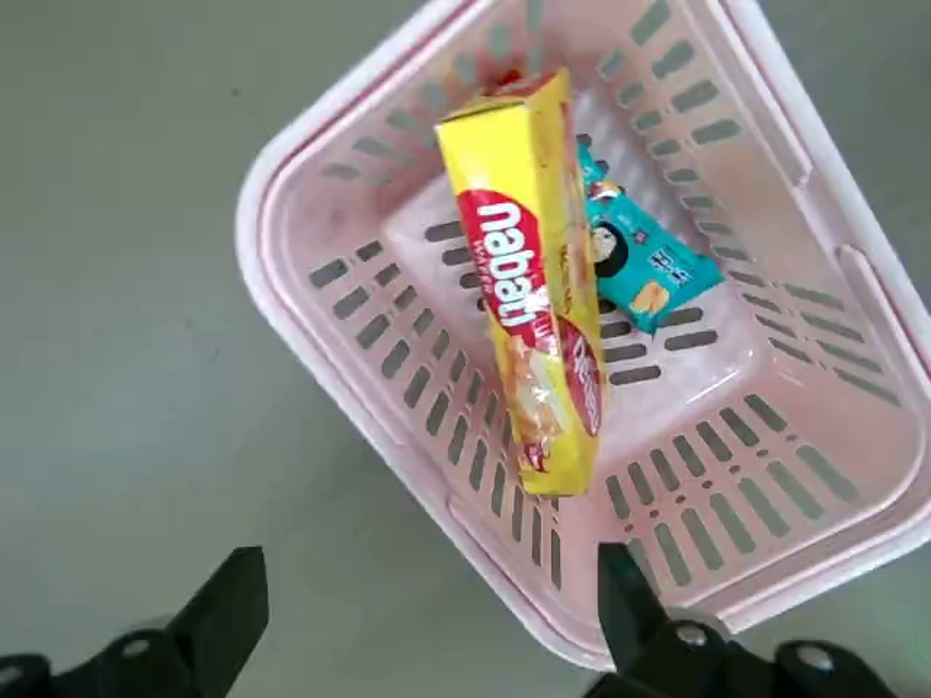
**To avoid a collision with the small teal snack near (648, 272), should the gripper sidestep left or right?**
left

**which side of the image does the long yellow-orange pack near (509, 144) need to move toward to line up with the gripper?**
left

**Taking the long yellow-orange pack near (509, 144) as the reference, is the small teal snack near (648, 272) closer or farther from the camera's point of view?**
farther

